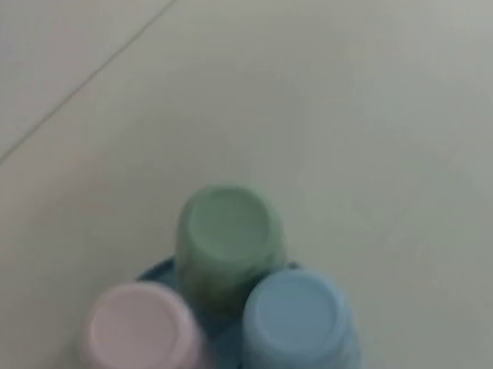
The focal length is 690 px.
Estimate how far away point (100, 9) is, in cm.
56.6
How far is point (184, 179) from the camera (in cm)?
57.5
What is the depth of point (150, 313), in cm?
37.4
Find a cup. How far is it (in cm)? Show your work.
Pixel: (300, 339)
Opposite edges: (245, 357), (355, 328)
Apparent size = √((355 − 245)² + (357 − 328)²) = 114 px
True size ≈ 6.5 cm
Distance from the camera = focal length × true size ÷ apparent size = 690 × 6.5 ÷ 114 = 39.3 cm
